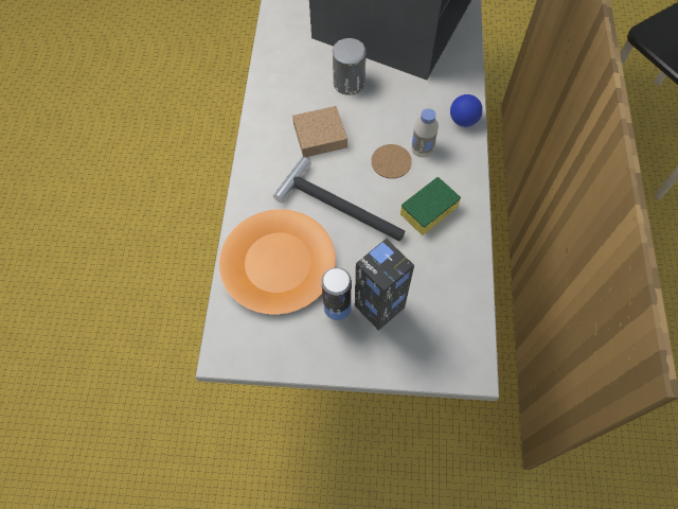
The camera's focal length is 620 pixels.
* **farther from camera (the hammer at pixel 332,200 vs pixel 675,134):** pixel 675,134
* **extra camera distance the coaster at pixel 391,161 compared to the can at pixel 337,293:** 0.27 m
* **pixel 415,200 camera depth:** 1.26 m
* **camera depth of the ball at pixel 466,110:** 1.33 m
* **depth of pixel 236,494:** 1.80 m
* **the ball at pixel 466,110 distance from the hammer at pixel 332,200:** 0.35 m
